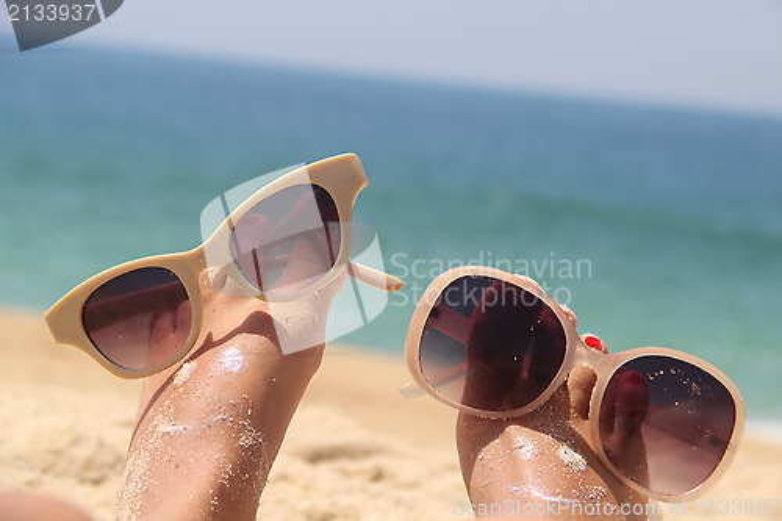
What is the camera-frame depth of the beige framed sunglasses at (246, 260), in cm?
116.1
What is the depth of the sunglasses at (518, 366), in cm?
115.2
